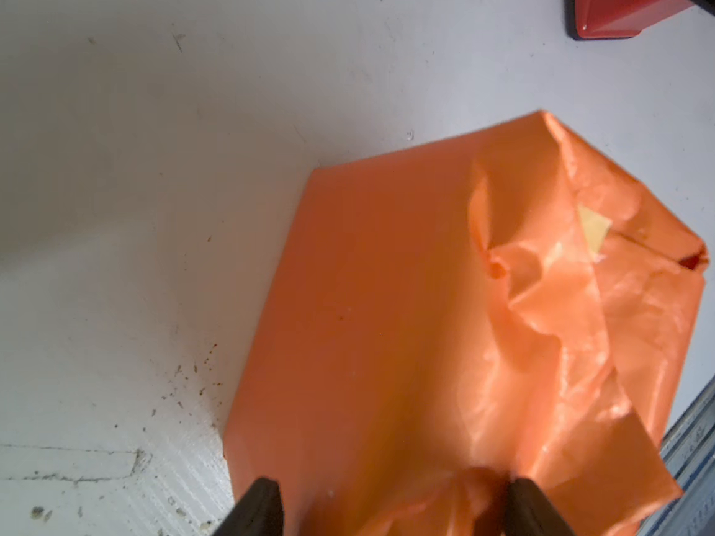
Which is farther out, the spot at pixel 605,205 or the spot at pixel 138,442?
The spot at pixel 138,442
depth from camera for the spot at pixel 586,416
3.5 inches
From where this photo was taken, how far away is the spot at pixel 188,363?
7.2 inches
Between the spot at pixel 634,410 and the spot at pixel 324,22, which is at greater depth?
The spot at pixel 324,22
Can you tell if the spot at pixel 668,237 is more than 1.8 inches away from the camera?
Yes
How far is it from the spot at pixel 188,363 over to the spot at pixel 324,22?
6.0 inches
